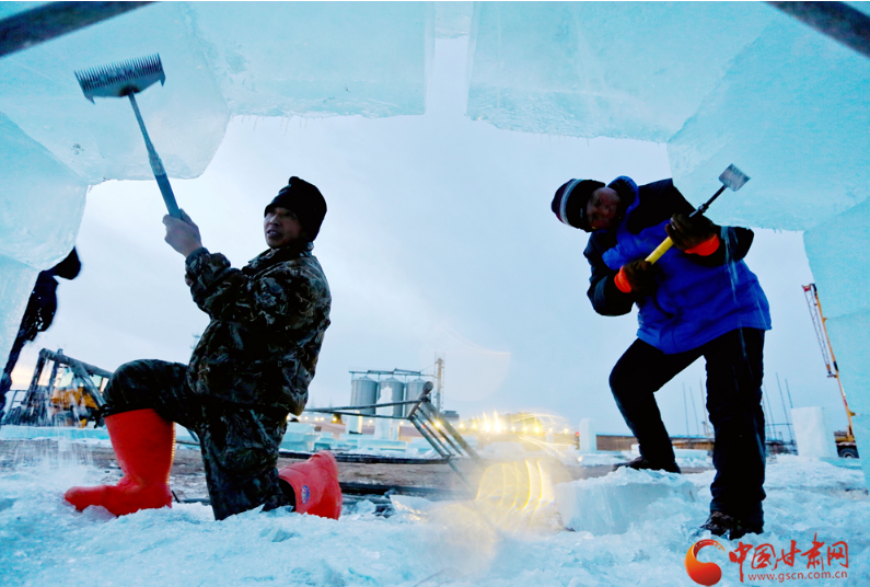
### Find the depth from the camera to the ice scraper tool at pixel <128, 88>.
roughly 146 cm

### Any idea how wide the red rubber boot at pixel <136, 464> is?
roughly 27 cm

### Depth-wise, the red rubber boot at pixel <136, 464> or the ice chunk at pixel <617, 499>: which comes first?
the red rubber boot

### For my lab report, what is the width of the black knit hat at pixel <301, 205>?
roughly 25 cm

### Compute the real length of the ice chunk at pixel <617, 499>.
roughly 55 cm

